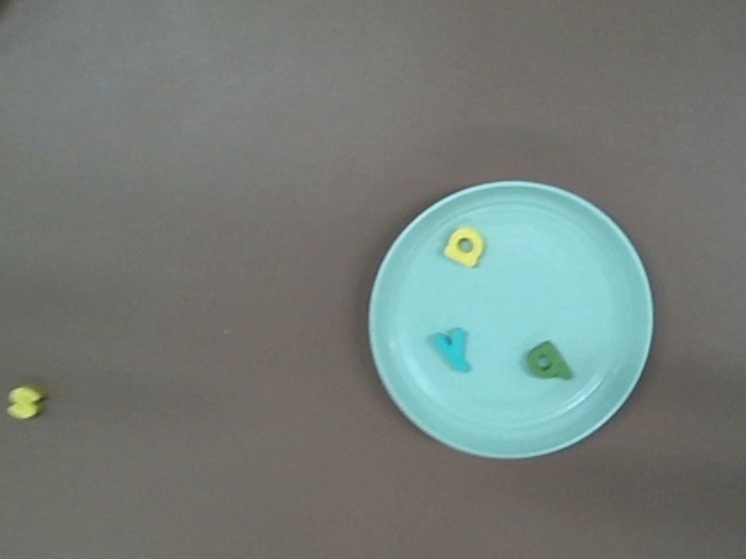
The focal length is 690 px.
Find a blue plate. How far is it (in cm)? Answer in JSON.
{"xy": [558, 276], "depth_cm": 49.7}
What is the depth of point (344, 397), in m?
0.53
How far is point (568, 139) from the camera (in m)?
0.48
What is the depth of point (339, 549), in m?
0.55
